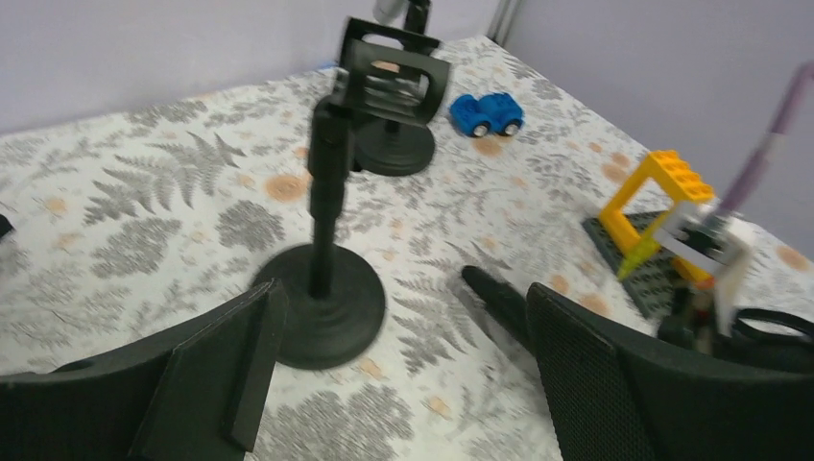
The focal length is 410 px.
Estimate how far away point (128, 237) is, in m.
0.35
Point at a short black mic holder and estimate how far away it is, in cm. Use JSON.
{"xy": [331, 282], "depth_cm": 32.2}
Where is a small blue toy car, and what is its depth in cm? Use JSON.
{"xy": [492, 114], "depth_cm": 53.3}
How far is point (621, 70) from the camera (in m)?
0.66
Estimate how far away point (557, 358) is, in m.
0.12
